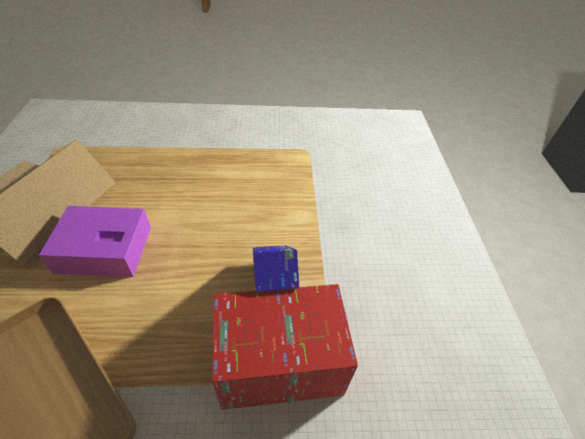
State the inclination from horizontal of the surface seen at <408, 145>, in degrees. 0 degrees
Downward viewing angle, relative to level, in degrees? 48 degrees
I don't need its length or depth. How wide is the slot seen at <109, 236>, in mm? 16 mm
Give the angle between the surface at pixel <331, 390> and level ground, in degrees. 90 degrees
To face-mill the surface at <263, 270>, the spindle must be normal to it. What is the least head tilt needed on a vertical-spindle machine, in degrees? 40 degrees
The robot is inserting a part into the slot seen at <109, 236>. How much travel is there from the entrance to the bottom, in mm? 9 mm
